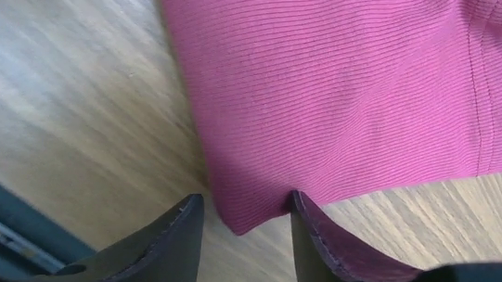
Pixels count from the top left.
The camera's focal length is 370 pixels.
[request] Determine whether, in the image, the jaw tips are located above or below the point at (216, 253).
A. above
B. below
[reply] A
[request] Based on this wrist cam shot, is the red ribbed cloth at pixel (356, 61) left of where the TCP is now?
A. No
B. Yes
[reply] A
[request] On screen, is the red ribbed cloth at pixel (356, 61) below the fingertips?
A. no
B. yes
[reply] A
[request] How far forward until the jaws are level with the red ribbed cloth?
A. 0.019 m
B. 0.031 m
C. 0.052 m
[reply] B
